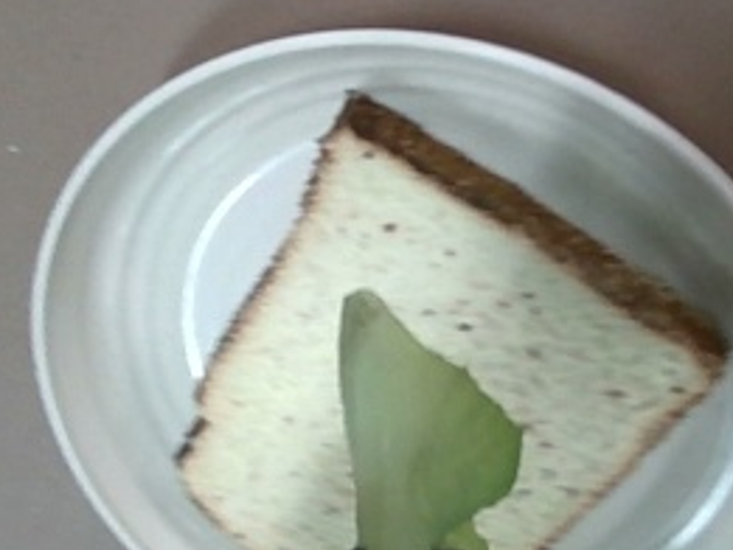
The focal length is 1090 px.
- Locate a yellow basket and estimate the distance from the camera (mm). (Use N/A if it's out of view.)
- N/A
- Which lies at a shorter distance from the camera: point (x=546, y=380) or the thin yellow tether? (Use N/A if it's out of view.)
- N/A
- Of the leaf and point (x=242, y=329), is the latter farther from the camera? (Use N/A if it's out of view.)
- Yep
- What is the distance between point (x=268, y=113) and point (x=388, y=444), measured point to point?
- 108 mm
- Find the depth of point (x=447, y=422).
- 177 mm
